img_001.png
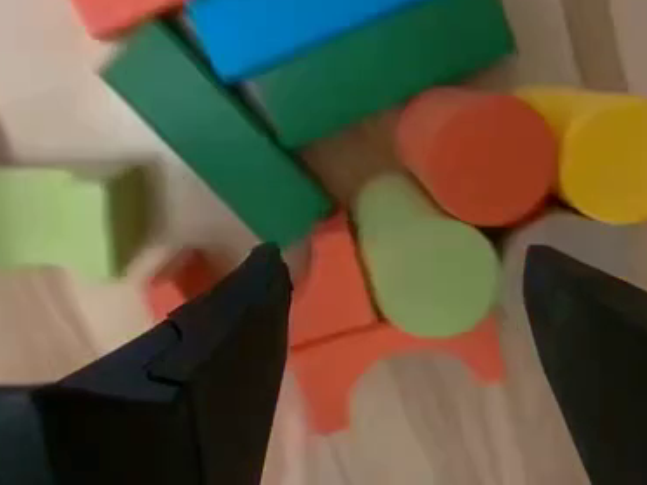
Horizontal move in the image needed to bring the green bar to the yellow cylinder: right.
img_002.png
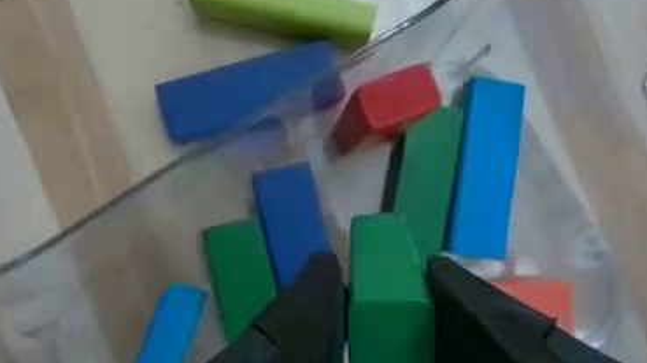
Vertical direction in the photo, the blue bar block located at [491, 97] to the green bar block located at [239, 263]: down.
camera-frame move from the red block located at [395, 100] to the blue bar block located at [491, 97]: 48 mm to the right, 10 mm up and 63 mm forward
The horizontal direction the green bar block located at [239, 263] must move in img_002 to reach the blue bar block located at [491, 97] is right.
